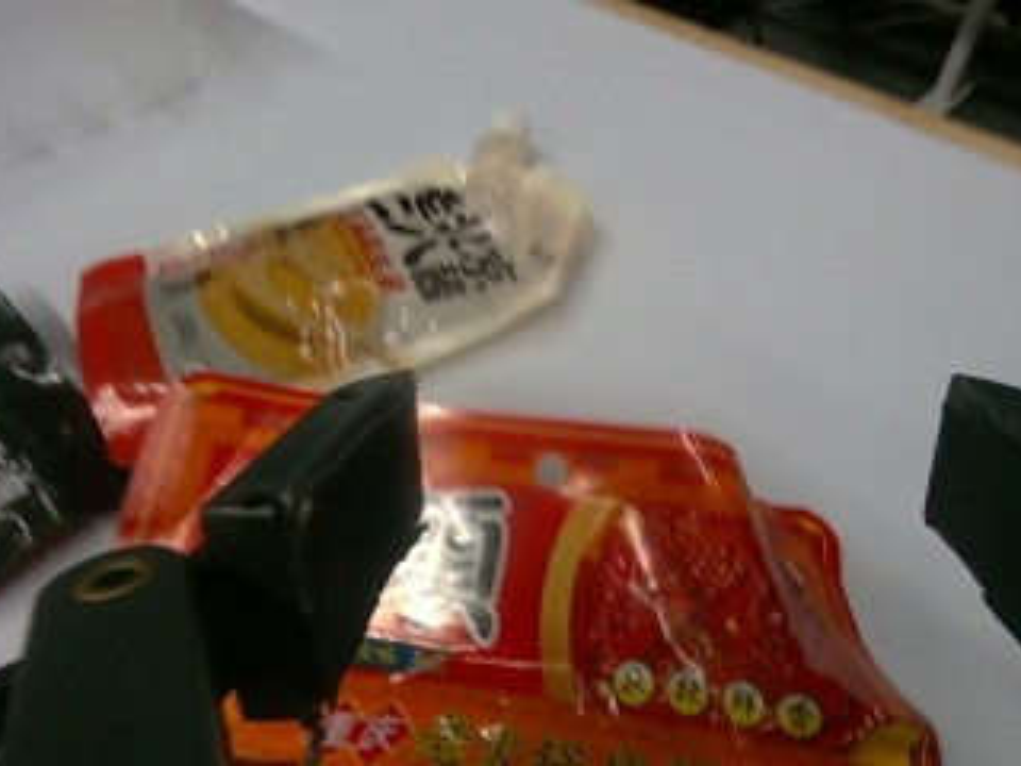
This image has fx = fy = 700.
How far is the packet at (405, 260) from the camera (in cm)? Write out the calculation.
Actual span ≈ 15.8 cm
Edge pixels: (87, 377), (578, 198)
Span in pixels = √((578 - 87)² + (377 - 198)²) = 523 px
Depth = focal length · actual span / span in pixels = 700 · 15.8 / 523 = 21.1 cm
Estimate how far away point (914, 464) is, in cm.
19.7
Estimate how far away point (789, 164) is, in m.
0.29
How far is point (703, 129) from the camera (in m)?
0.30
